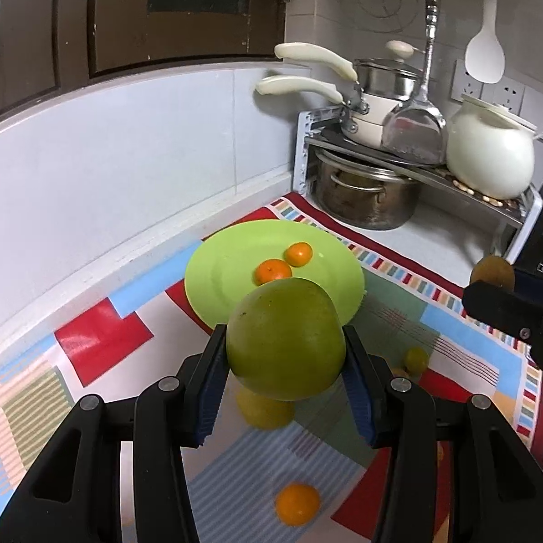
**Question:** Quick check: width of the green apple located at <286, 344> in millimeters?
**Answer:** 43

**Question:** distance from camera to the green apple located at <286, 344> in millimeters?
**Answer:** 87

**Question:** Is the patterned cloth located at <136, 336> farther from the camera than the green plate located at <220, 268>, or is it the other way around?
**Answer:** green plate

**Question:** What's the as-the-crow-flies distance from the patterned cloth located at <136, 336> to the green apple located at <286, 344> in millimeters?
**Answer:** 258

